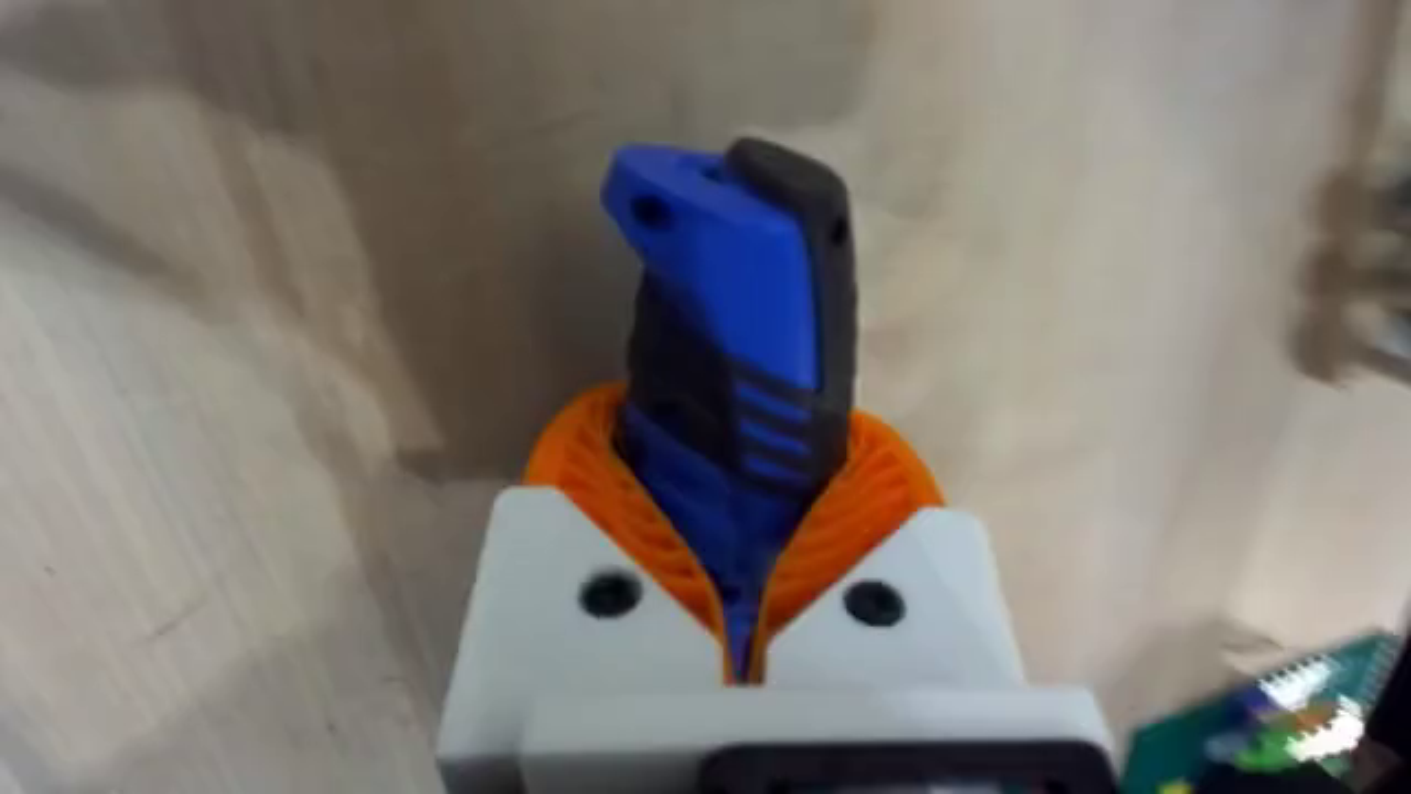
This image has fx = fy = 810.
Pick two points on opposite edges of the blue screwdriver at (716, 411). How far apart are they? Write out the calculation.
Actual size ≈ 4.8 cm
Edges: (621, 418), (850, 403)
Size in the image = sqrt((850 - 621)^2 + (418 - 403)^2) = 229 px
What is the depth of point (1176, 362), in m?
0.277
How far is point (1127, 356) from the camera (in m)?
0.267
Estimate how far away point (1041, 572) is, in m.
0.301
